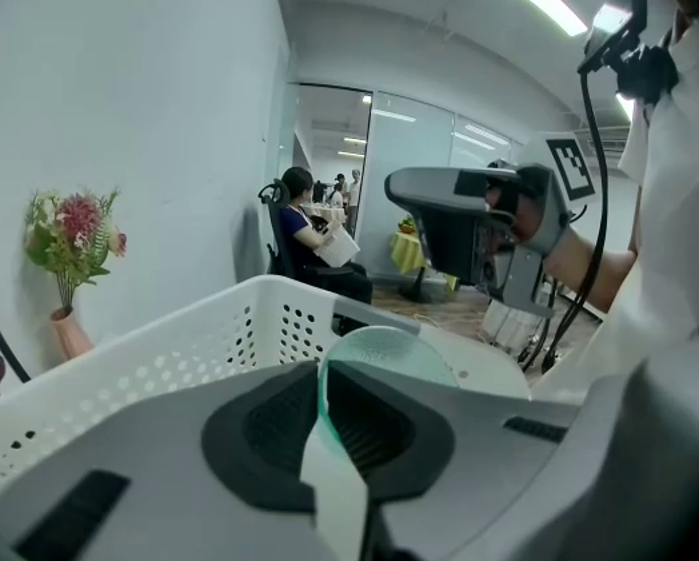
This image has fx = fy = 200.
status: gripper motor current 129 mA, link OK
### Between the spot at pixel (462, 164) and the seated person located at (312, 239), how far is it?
2479 mm.

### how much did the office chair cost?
Can't tell the chair's price from a photo.

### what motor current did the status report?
129 mA

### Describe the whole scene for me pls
A gray gripper with black jaws is in the foreground, holding a thin pale green item next to a white perforated plastic basket. A second handheld gripper with a black-and-white marker is on the right, and a vase of flowers is on the left. Behind them, someone sits in an office chair near glass panels, with more people further back.

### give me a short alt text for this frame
Gripper view of an indoor workspace

